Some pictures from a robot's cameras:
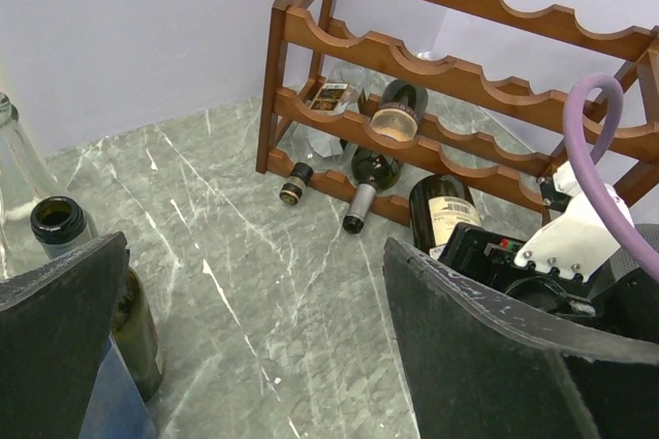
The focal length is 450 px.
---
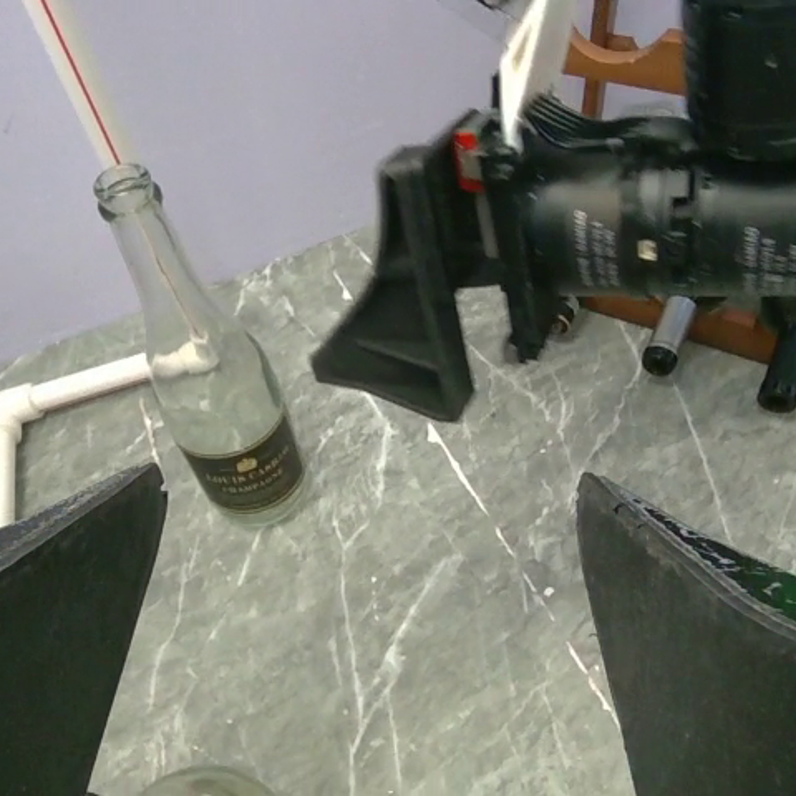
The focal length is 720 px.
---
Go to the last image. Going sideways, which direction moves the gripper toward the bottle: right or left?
left
